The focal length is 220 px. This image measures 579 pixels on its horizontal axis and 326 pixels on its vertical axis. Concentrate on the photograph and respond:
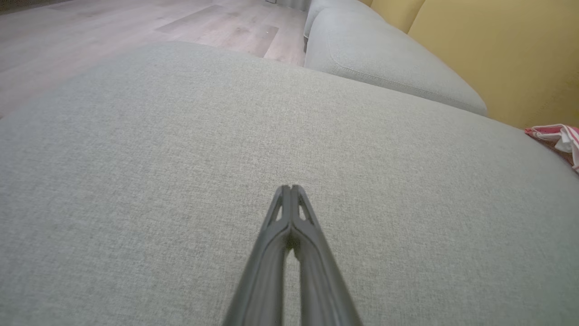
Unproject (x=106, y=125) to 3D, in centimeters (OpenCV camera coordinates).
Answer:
(-17.3, -4.5, 20.4)

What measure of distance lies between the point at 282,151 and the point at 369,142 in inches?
4.29

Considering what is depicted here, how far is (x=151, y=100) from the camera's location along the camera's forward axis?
0.241 metres

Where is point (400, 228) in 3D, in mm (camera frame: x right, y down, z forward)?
(96, 48, 189)

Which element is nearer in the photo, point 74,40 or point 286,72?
point 286,72

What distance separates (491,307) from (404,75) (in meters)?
0.641

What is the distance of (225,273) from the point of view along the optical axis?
144 millimetres

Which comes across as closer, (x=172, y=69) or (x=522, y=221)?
(x=522, y=221)

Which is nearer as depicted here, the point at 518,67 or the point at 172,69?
the point at 172,69

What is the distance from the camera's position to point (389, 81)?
628 millimetres

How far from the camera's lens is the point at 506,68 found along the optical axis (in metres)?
0.690

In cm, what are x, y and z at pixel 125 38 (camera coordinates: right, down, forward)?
(-95.7, -78.1, 123.9)

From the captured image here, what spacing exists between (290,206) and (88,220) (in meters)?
0.151

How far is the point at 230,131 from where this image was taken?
22.7cm

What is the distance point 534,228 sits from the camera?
0.223m

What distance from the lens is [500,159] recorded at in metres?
0.302

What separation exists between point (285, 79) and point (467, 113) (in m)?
0.371

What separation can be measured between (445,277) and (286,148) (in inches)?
6.90

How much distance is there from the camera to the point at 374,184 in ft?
0.706

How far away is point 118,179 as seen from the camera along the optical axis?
6.62 inches

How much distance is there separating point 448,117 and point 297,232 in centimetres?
41.7

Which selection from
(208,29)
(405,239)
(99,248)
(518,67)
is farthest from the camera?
(208,29)

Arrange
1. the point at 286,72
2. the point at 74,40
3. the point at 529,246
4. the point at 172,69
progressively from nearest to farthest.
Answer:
the point at 529,246, the point at 172,69, the point at 286,72, the point at 74,40
